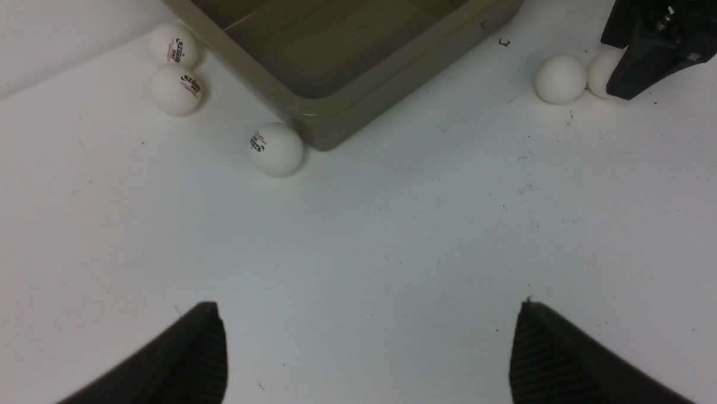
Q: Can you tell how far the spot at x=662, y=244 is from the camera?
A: 15.9 inches
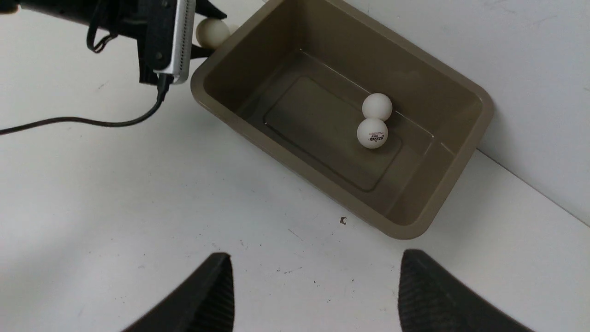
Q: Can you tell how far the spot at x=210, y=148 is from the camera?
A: 21.2 inches
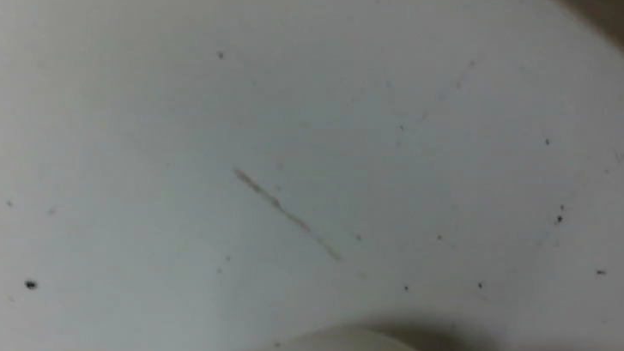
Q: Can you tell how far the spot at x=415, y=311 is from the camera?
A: 5.2 inches
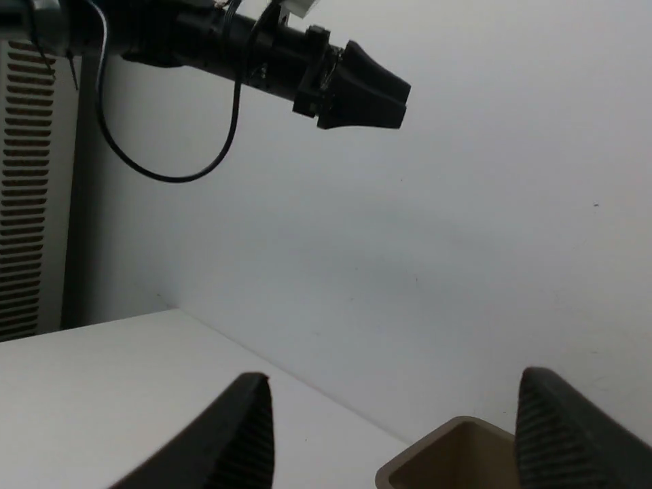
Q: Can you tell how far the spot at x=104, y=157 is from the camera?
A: 52.7 inches
